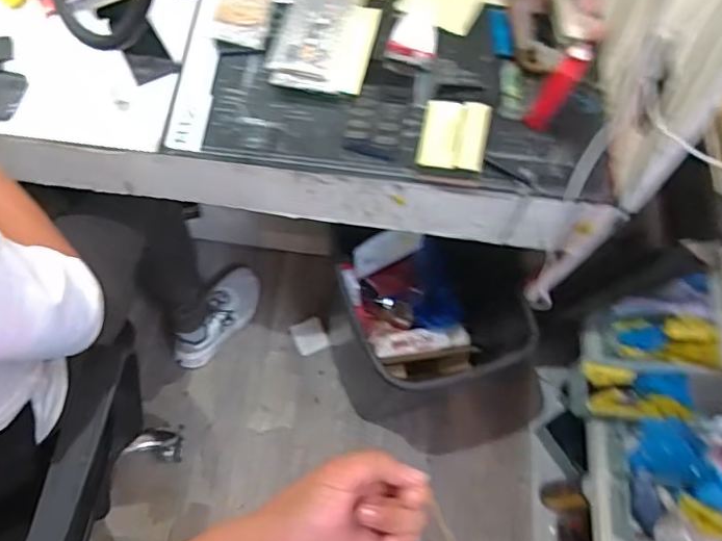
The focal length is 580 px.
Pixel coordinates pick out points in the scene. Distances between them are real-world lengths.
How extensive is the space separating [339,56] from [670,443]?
0.839m

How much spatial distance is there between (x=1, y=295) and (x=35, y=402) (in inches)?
13.19

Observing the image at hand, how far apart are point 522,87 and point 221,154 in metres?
0.410

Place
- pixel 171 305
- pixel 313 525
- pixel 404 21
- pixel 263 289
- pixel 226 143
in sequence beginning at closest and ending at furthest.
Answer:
pixel 313 525 < pixel 226 143 < pixel 404 21 < pixel 171 305 < pixel 263 289

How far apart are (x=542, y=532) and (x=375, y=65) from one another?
104.1cm

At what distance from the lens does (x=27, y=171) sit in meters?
0.748

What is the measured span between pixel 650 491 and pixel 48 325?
98.0 centimetres

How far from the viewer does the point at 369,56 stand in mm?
805

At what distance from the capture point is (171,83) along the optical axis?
774mm

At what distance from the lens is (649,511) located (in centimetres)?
103.2

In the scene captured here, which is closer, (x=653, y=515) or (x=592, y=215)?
(x=592, y=215)

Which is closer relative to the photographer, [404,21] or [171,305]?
[404,21]

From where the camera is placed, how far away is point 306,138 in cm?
76.5

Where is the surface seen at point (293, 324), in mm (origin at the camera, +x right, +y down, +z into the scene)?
(-177, 138, 1492)

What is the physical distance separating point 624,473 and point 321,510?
0.828 metres

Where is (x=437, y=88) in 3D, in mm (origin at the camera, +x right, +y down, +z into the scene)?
(99, -246, 824)

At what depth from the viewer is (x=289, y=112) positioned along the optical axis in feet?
2.547

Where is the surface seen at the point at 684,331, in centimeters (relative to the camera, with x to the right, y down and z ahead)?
(59.2, 11.5, 118.3)

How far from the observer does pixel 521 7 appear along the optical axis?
882 millimetres

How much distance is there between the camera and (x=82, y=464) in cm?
65.7

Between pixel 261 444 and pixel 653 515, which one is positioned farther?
pixel 261 444

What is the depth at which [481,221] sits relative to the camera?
0.811m

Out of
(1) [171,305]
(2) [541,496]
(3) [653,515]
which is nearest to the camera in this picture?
(3) [653,515]
